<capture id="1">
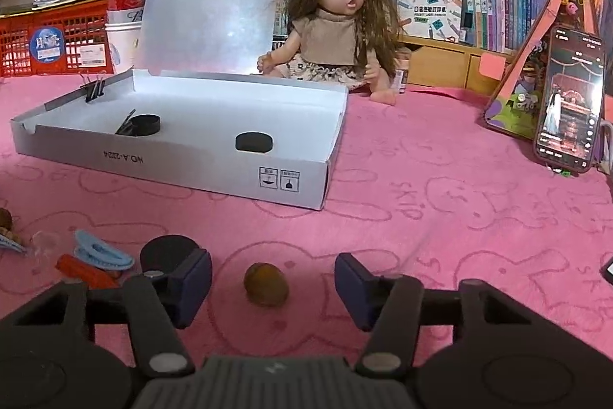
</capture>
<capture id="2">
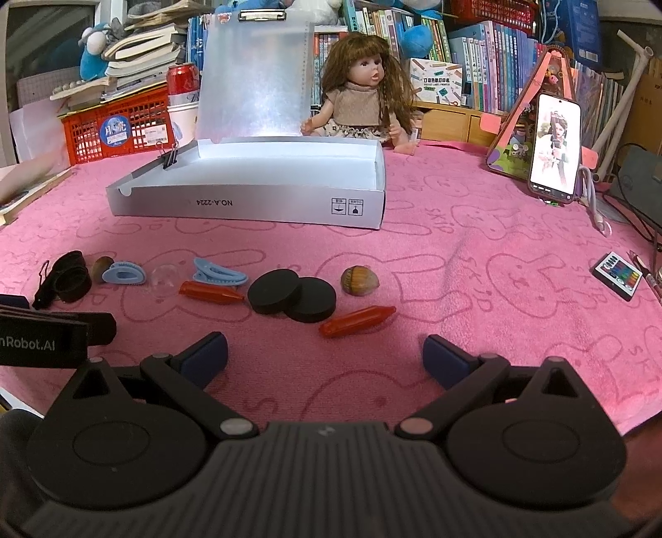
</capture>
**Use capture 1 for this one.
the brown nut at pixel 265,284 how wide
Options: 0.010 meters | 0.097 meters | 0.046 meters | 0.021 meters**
0.021 meters

